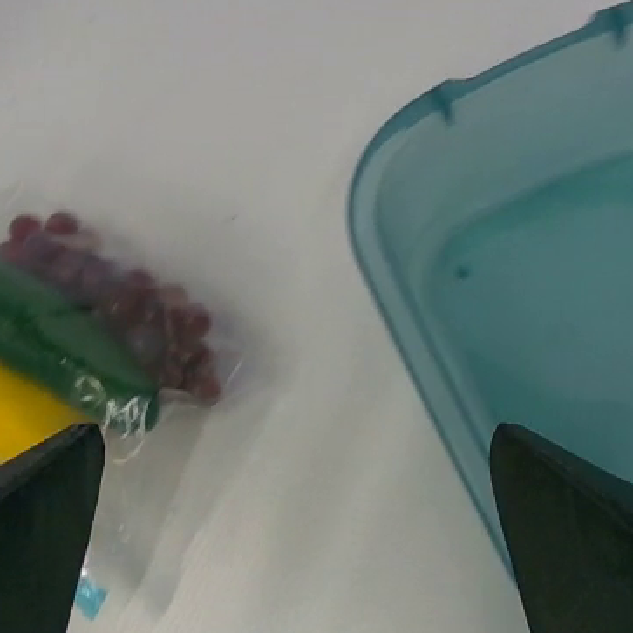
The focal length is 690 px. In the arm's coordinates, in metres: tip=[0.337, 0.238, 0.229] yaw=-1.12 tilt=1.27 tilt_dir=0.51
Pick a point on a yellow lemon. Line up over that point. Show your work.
Yellow lemon: at (2, 414)
Where the gripper would land: (389, 552)
Offset right in the image ≈ -0.182 m
Offset up in the image ≈ 0.064 m
Image right, in the arm's axes = (cos(yaw), sin(yaw)) = (cos(-1.12), sin(-1.12)) = (0.436, -0.900)
Image up, in the arm's axes = (-sin(yaw), cos(yaw)) = (0.900, 0.436)
Move = offset right × image right + offset up × image up = -0.182 × (0.436, -0.900) + 0.064 × (0.900, 0.436) = (-0.022, 0.192) m
Target = tip + move = (0.337, 0.238) + (-0.022, 0.192) = (0.315, 0.430) m
Distance to move = √((-0.022)² + 0.192²) = 0.193 m
Lined up already (within 0.02 m)? 0.193 ≥ 0.02, so no
